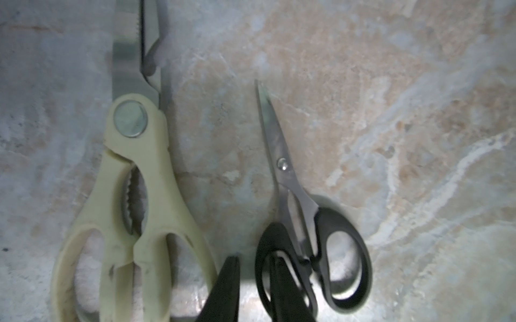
Prompt: What's the offset between my fingertips and the yellow-handled scissors located at (137,133), per axis of my own frame?
Response: left by 5.4 centimeters, up by 6.2 centimeters and forward by 1.8 centimeters

